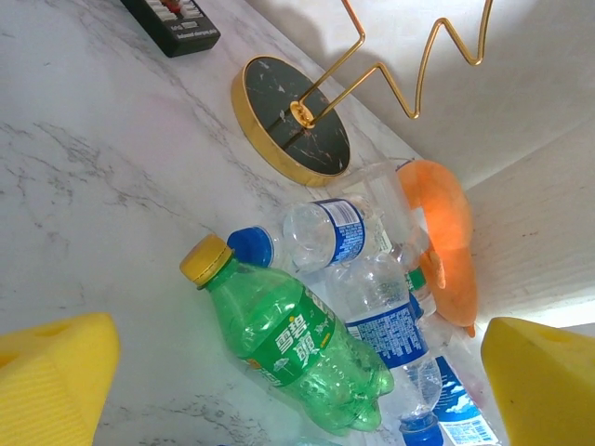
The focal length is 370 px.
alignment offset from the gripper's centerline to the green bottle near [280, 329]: left 12 mm; down 83 mm
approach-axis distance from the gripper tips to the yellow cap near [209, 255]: 101 mm
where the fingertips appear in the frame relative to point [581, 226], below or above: below
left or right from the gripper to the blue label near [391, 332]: right
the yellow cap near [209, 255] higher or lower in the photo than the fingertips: higher
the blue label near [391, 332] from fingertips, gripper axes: right 70 mm; down 140 mm; forward 135 mm
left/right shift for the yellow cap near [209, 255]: left 52 mm
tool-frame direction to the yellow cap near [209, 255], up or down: down
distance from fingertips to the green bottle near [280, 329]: 118 mm
